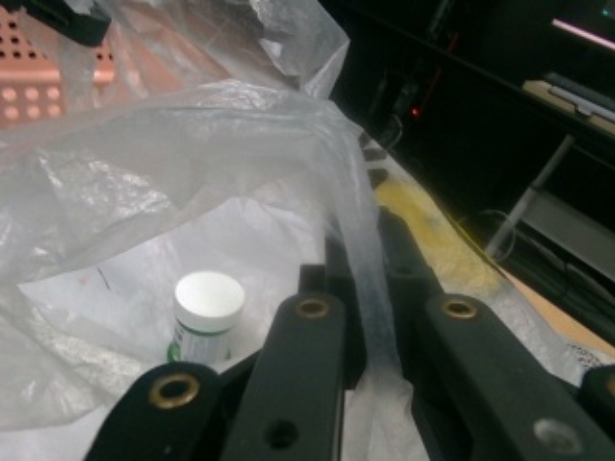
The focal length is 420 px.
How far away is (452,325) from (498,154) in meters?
1.76

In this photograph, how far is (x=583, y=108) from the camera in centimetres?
100.8

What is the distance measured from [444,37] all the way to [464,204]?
0.77m

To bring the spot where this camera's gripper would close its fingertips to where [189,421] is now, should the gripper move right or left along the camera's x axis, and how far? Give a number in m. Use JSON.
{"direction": "left", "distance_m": 0.029}

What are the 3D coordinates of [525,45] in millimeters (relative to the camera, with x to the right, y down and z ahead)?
(877, -746, 1625)

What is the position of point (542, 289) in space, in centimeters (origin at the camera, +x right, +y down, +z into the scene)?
(96.2, 24.0, 165.4)

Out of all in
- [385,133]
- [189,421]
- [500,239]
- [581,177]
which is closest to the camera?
[189,421]

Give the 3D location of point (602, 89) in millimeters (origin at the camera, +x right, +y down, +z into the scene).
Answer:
(1040, -499, 1410)

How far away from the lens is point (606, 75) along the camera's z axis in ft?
4.58

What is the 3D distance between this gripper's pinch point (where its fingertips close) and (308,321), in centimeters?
4.5

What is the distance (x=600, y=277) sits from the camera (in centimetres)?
169.6

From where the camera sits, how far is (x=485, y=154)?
169.1 cm

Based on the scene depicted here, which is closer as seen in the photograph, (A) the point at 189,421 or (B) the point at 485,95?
(A) the point at 189,421

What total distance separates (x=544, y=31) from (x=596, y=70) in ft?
0.88

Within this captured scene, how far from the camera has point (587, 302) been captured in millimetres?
1674

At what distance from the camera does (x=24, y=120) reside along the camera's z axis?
0.34 meters

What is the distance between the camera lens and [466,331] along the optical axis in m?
0.07

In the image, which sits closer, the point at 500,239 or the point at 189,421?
the point at 189,421

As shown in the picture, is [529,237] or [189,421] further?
[529,237]

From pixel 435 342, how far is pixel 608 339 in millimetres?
1879

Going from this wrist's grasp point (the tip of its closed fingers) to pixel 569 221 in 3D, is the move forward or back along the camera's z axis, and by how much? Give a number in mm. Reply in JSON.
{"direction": "forward", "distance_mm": 1361}

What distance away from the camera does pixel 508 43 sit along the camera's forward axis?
5.519 feet

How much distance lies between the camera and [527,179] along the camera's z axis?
152.6 cm

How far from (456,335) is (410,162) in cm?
210.5

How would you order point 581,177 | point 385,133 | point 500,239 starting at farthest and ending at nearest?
1. point 385,133
2. point 500,239
3. point 581,177

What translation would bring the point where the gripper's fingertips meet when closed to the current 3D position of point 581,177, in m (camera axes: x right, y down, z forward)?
(0.945, -0.192, 1.296)

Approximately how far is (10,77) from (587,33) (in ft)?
5.06
